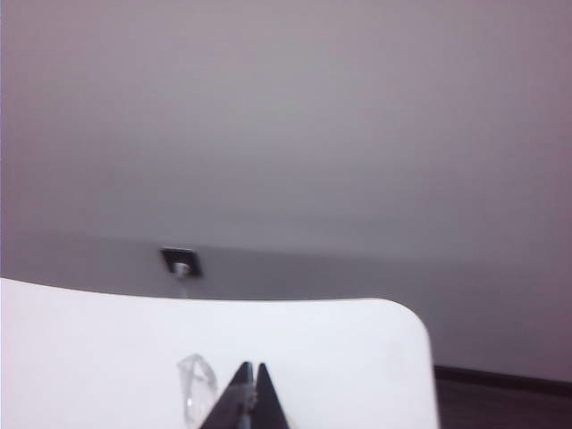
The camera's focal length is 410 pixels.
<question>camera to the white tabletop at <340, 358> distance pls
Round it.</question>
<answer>It's about 0.43 m away.</answer>
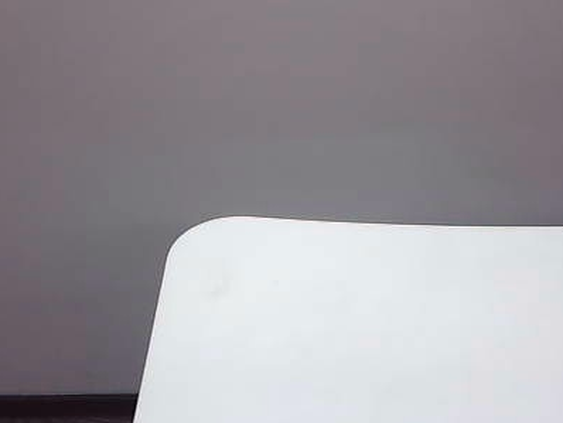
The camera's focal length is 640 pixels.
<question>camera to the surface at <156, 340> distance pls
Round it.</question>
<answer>It's about 0.38 m away.</answer>
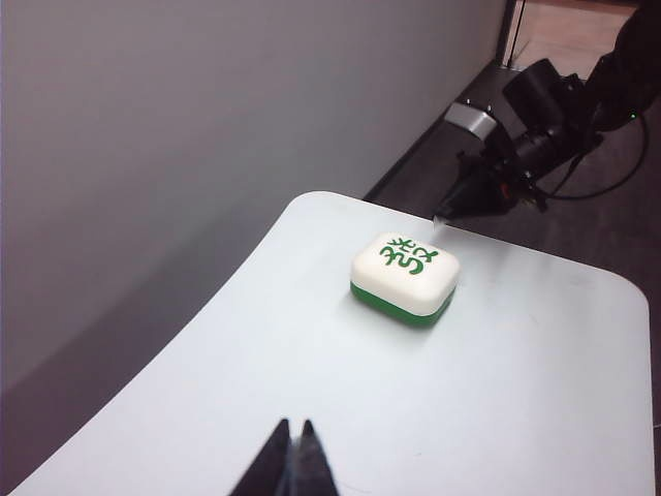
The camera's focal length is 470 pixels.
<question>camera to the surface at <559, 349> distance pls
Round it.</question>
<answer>It's about 0.47 m away.</answer>
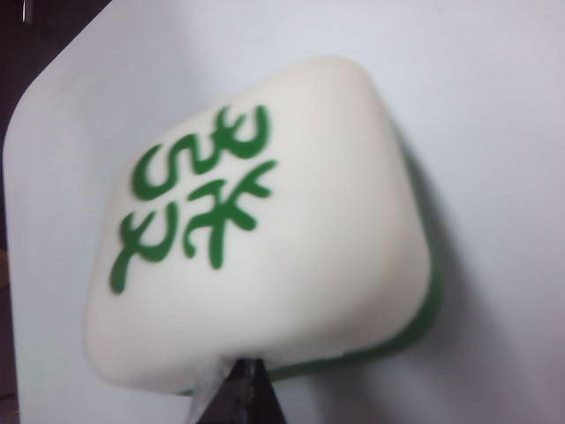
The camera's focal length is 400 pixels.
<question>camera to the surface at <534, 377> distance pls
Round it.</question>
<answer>It's about 0.12 m away.</answer>
